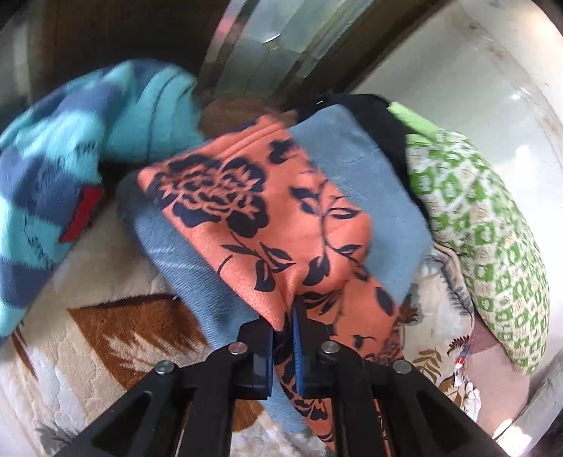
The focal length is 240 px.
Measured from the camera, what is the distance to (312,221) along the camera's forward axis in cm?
15.5

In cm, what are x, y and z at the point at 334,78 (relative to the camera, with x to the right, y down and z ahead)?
(19.0, -54.3, 70.1)

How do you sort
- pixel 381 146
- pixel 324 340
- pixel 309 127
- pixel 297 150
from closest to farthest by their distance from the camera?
pixel 324 340, pixel 297 150, pixel 309 127, pixel 381 146

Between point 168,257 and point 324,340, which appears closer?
point 324,340

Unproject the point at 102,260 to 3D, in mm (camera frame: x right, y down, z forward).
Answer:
(-130, 21, 133)

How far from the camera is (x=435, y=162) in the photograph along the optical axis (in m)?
0.292

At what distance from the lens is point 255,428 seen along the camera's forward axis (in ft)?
0.457

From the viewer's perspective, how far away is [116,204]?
0.151 m

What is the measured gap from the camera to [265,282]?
11.2 cm

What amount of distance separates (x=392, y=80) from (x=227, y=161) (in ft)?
3.013

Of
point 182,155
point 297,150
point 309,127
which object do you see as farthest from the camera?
point 309,127

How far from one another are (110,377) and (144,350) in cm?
3.6

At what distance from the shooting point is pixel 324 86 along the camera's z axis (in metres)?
0.733

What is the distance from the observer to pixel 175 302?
0.149 meters

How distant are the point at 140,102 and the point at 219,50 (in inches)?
19.59

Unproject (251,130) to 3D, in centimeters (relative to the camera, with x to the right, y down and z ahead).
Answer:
(-2.2, -7.4, 16.4)

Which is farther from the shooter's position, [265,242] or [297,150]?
[297,150]

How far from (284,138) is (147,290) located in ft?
0.495

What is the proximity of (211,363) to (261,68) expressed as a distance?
72.7 cm

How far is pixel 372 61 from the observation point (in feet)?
2.162

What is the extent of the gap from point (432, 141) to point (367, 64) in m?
0.598

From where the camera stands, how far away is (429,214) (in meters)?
0.317

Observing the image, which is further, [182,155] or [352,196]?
[352,196]
